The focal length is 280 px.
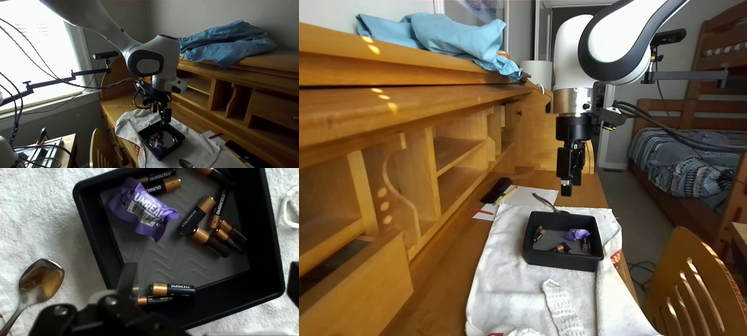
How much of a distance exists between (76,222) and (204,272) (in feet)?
0.502

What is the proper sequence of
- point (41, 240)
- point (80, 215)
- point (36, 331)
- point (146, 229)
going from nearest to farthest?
point (36, 331), point (80, 215), point (146, 229), point (41, 240)

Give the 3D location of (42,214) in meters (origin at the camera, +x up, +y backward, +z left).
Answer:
(0.038, -0.290, 0.109)

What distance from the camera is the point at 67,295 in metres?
0.320

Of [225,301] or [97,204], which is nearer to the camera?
[97,204]

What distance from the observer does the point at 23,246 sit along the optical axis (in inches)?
11.81

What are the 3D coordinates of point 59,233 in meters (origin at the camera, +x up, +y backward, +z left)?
(0.020, -0.299, 0.094)

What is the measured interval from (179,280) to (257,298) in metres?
0.085

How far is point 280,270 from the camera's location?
279 mm

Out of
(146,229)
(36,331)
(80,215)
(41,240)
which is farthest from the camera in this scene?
(41,240)

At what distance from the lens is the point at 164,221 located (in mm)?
271

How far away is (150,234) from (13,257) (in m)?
0.147

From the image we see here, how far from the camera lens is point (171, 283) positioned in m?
0.324

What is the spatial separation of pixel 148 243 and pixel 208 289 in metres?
0.090

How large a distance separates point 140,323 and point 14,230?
9.67 inches

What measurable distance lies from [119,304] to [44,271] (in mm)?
200

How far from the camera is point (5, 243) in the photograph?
11.75 inches

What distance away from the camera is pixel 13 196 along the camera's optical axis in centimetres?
28.5

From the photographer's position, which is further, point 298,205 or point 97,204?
point 298,205

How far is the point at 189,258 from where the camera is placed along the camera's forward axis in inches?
12.47

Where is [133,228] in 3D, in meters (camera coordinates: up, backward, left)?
(0.024, -0.288, 0.016)

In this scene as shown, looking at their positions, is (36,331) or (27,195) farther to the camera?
(27,195)

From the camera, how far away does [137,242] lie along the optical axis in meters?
0.306
